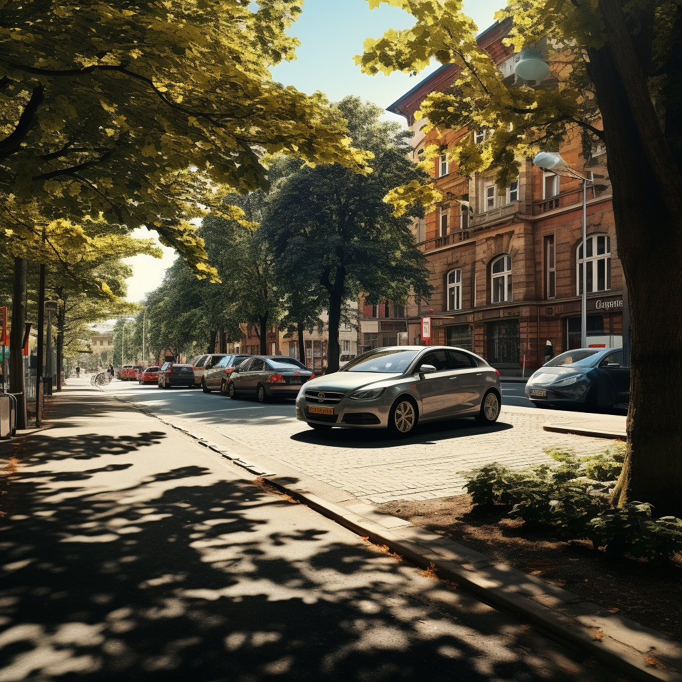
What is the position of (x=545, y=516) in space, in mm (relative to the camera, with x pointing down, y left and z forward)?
(1348, -1573, 5141)

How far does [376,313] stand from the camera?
232ft

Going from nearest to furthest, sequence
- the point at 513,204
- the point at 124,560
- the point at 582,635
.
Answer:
1. the point at 582,635
2. the point at 124,560
3. the point at 513,204

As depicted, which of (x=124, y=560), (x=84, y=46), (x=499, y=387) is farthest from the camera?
(x=499, y=387)

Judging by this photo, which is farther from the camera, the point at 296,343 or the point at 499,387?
the point at 296,343

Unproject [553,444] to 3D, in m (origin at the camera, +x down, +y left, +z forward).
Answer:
(1.56, -3.20, 10.07)

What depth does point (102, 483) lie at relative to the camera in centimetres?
755

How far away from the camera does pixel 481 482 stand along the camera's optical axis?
5785 millimetres

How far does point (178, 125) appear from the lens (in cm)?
673

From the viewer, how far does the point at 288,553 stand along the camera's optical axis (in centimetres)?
486

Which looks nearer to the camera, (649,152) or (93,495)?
(649,152)

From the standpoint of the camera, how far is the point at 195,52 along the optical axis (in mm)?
6363

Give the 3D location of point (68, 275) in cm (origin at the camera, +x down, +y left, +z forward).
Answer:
(-161, 669, 1642)

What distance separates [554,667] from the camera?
3107 millimetres

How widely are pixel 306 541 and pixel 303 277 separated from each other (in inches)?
1054

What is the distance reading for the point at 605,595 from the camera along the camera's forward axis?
12.4ft

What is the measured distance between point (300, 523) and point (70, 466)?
4.38 meters

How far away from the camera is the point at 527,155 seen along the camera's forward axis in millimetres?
7766

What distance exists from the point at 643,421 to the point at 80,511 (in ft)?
16.3

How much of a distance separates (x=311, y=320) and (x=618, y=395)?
24.3 metres

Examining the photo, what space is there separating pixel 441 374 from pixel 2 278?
14482 millimetres

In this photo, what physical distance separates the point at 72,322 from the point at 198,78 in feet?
130

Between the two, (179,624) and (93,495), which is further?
(93,495)
